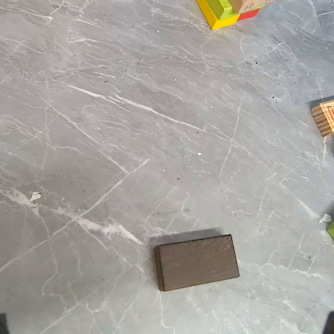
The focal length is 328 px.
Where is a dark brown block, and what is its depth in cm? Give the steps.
Location: (197, 261)
Edge pixels: (154, 269), (235, 255)
Span in the image = √((235 - 154)² + (269 - 255)²) = 82 px
Real span ≈ 6.2 cm
Depth = focal length × real span / span in the image = 328 × 6.2 / 82 = 24.8 cm
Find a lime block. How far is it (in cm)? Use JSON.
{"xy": [217, 0], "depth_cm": 31.7}
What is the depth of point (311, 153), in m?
0.316
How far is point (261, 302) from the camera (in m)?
0.256
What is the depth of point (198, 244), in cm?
24.5
